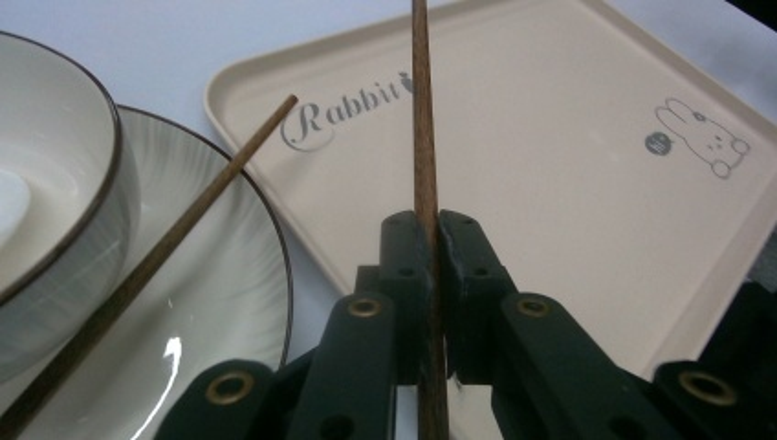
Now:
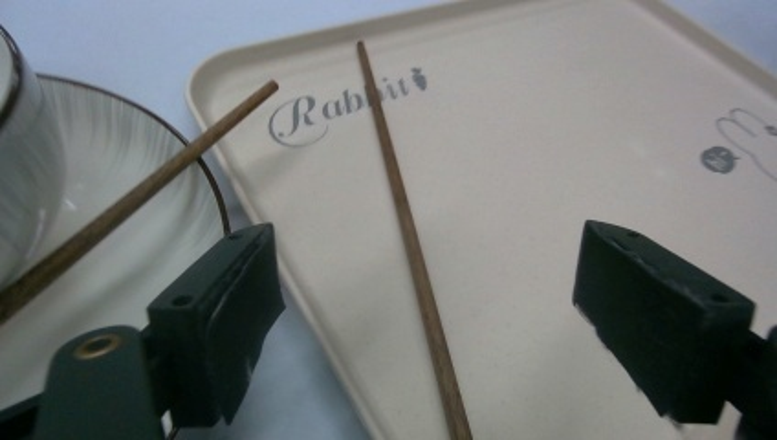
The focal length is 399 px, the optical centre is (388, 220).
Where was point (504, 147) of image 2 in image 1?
[486, 142]
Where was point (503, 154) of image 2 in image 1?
[486, 149]
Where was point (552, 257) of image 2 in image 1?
[534, 235]
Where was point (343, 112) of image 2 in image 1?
[345, 117]
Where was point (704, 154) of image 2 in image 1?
[647, 140]
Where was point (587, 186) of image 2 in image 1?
[556, 172]
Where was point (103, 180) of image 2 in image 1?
[147, 192]
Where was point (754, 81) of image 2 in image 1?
[682, 74]
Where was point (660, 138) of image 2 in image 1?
[612, 127]
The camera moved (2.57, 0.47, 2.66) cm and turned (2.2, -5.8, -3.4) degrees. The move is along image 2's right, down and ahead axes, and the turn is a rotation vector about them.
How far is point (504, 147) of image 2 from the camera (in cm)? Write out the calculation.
Match in image 1: (486, 142)
Lens distortion: small
Without the rotation = (486, 142) rotated by (-2.2, 5.8, 3.4) degrees = (533, 163)
Disparity in x = 533 - 504 = 29 px
Pixels from centre = 533 - 388 = 145 px
Depth = (focal length × move right - pixels from centre × move ahead) / disparity = (399 × 2.57 - 145 × 2.66) / 29 = (1025.43 - 385.7) / 29 = 639.73 / 29 = 22.1 cm
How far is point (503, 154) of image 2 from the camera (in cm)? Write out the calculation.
Match in image 1: (486, 149)
Lens distortion: small
Without the rotation = (486, 149) rotated by (-2.2, 5.8, 3.4) degrees = (533, 170)
Disparity in x = 533 - 503 = 30 px
Pixels from centre = 533 - 388 = 145 px
Depth = (focal length × move right - pixels from centre × move ahead) / disparity = (399 × 2.57 - 145 × 2.66) / 30 = (1025.43 - 385.7) / 30 = 639.73 / 30 = 21.3 cm
